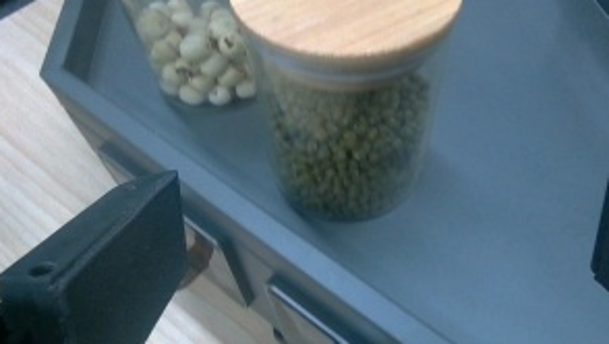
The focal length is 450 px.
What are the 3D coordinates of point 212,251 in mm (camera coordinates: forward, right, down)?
(194, -38, 33)

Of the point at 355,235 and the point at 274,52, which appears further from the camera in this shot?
the point at 355,235

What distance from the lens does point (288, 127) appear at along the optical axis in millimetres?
142

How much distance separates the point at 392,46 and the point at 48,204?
11.95 inches

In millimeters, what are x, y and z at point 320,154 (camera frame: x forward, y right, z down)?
(144, 5, -6)

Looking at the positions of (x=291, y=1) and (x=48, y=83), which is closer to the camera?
(x=291, y=1)

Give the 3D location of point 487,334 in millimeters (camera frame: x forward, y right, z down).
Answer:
(146, 61, 54)

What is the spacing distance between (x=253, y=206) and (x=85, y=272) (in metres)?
0.093

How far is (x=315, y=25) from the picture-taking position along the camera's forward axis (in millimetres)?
115

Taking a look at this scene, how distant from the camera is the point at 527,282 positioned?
0.153m

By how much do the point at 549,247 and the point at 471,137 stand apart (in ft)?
0.182

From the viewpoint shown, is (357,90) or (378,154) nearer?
(357,90)

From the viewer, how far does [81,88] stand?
19.8 cm

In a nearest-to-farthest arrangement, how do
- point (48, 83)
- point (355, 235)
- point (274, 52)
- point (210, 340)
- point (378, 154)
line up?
point (274, 52) < point (378, 154) < point (355, 235) < point (48, 83) < point (210, 340)

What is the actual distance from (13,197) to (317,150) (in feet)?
0.939

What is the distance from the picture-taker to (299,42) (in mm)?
112

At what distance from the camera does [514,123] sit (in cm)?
19.1

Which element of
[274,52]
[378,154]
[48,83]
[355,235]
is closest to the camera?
[274,52]

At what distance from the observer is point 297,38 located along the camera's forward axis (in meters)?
0.113

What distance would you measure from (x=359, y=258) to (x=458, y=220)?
41mm

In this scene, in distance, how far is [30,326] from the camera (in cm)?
6.2

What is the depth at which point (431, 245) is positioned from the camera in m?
0.164

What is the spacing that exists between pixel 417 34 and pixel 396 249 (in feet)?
0.276
